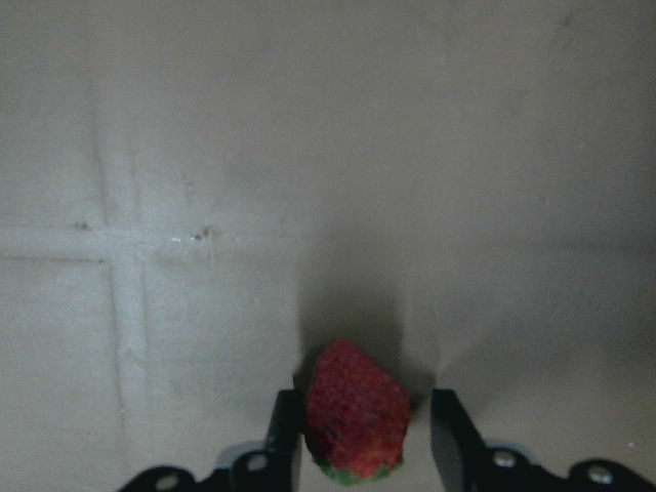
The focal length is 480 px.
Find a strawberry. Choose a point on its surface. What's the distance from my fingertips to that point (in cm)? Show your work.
Where the fingertips would meet: pixel (365, 418), depth ≈ 16.0 cm
Strawberry: pixel (356, 407), depth ≈ 13.1 cm
Ahead = object depth − fingertip depth = 13.1 − 16.0 = -2.9 cm
Right of the fingertips ≈ -0.5 cm
Down from the fingertips ≈ -1.4 cm
Total distance = √(ahead² + right² + down²) = √((-2.9)² + (-0.5)² + (-1.4)²) = 3.3 cm
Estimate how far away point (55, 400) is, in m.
0.16
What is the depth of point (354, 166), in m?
0.14
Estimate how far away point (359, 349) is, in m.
0.15
